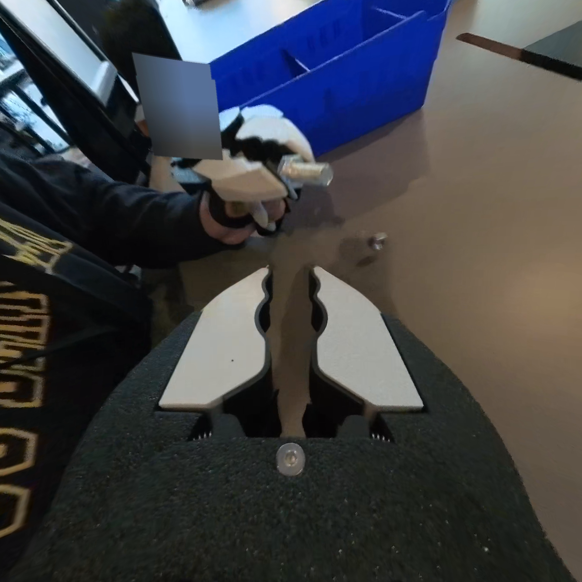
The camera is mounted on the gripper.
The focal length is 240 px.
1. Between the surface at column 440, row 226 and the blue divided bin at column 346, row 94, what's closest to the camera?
surface at column 440, row 226
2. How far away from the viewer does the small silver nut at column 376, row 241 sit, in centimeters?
25.0
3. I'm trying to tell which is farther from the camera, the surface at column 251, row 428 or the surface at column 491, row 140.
surface at column 491, row 140
